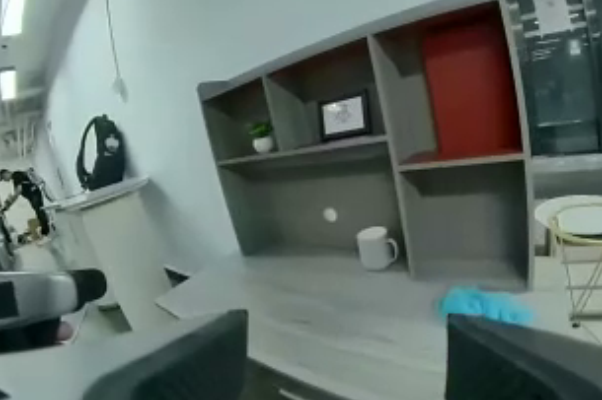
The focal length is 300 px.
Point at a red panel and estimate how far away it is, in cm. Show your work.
Location: (468, 89)
Endpoints: (428, 94), (512, 80)
Apparent size = √((512 - 428)² + (94 - 80)²) = 85 px
Real size ≈ 17.6 cm
Depth = focal length × real size / apparent size = 300 × 17.6 / 85 = 62.1 cm
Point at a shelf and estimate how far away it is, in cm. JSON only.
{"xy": [295, 186], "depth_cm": 96.2}
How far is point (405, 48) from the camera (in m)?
0.66
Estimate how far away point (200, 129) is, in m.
1.17
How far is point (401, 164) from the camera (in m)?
0.61
